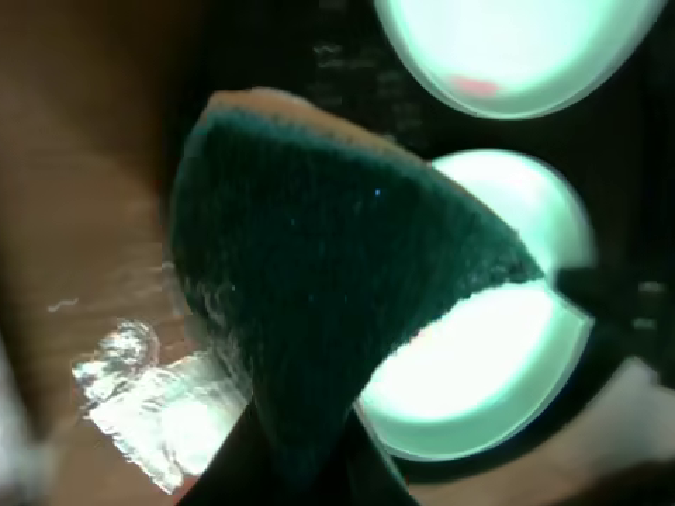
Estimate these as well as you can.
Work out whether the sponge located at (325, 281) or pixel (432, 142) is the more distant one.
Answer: Pixel (432, 142)
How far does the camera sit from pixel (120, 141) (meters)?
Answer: 0.200 m
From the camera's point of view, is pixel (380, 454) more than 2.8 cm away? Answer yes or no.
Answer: Yes
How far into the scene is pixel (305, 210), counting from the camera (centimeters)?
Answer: 7.1 cm
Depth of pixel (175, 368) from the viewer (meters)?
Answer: 0.231 m
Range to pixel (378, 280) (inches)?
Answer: 2.8 in
